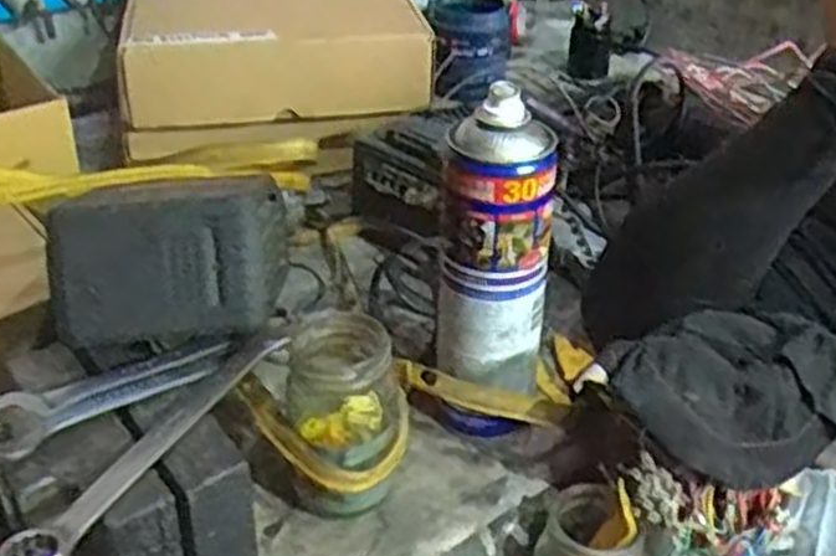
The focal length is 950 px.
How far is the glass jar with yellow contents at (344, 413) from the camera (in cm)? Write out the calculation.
Edge pixels: (349, 311), (330, 515)
True span ≈ 11.7 cm
Span in pixels = √((349 - 330)² + (515 - 311)²) = 205 px
Distance = focal length · true span / span in pixels = 950 · 11.7 / 205 = 54.2 cm
